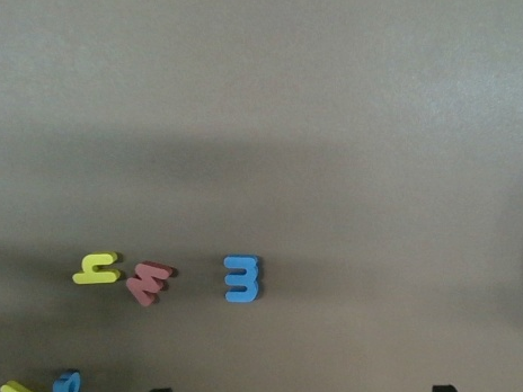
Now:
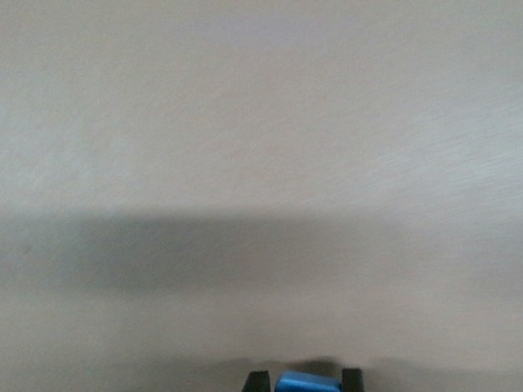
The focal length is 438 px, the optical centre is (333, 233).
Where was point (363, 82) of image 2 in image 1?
[337, 79]
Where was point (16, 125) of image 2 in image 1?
[146, 94]
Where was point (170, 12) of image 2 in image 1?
[232, 34]
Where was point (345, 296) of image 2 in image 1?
[323, 196]
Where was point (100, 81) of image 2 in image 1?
[193, 72]
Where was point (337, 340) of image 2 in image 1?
[318, 219]
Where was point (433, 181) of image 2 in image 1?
[373, 136]
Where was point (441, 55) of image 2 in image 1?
[381, 66]
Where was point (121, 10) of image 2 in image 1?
[204, 31]
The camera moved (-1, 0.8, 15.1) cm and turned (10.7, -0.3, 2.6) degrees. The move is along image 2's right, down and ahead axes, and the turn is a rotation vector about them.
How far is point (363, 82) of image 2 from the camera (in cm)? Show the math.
Same point in image 1: (337, 79)
Lens distortion: small
Without the rotation = (337, 79) rotated by (-10.7, 0.3, -2.6) degrees = (334, 166)
Shift in y = 166 - 82 = 84 px
Pixels from centre = 166 - 233 = -67 px
Depth = (focal length * move down - pixels from centre * move ahead) / shift = (438 * 0.8 - (-67) * 15.1) / 84 = (350.4 - (-1011.7)) / 84 = 1362.1 / 84 = 16.2 cm
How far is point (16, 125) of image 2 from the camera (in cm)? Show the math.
Same point in image 1: (146, 94)
Lens distortion: small
Without the rotation = (146, 94) rotated by (-10.7, 0.3, -2.6) degrees = (152, 188)
Shift in x = 152 - 16 = 136 px
Pixels from centre = 152 - 333 = -181 px
Depth = (focal length * move right - pixels from centre * move ahead) / shift = (438 * (-1) - (-181) * 15.1) / 136 = (-438 - (-2733.1)) / 136 = 2295.1 / 136 = 16.9 cm
